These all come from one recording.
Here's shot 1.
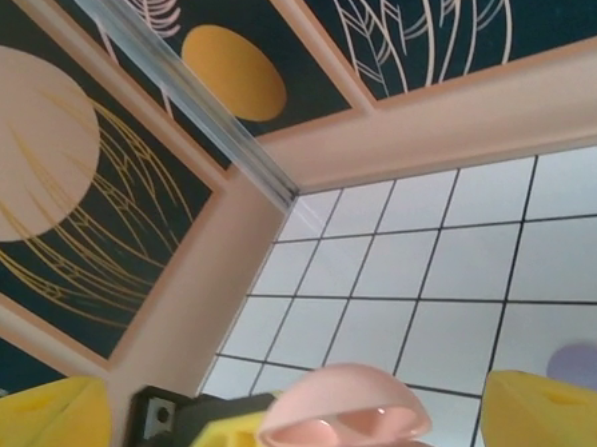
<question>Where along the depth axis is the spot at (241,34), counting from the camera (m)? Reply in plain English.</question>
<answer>Looks like 0.709 meters.</answer>
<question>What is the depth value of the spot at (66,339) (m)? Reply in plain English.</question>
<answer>I'd say 0.687 meters.</answer>
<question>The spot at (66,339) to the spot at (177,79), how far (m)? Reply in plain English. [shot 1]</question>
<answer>Around 0.416 meters.</answer>
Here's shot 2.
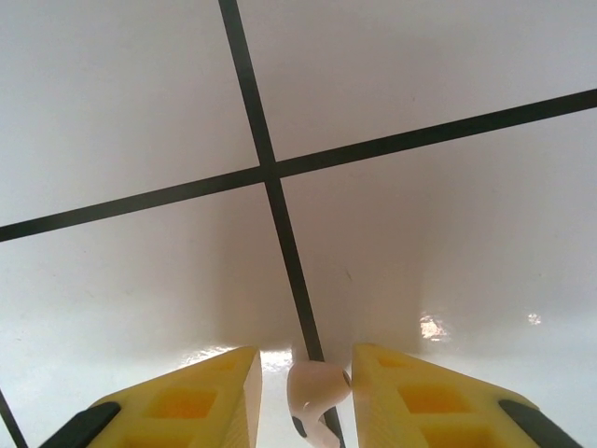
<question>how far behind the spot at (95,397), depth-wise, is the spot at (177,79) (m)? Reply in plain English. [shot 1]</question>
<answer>Looks like 0.727 meters.</answer>
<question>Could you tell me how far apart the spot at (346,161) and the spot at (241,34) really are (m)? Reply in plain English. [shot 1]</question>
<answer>About 0.259 meters apart.</answer>
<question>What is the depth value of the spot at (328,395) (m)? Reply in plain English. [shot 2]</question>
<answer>That's 0.094 meters.</answer>
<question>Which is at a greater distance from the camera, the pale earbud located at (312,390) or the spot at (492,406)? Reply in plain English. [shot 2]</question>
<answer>The pale earbud located at (312,390) is farther.</answer>
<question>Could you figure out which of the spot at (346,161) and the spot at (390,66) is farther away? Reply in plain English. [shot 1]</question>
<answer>I think the spot at (346,161).</answer>
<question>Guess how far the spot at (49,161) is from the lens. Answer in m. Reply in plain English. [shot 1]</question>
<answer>The spot at (49,161) sits about 0.691 meters away.</answer>
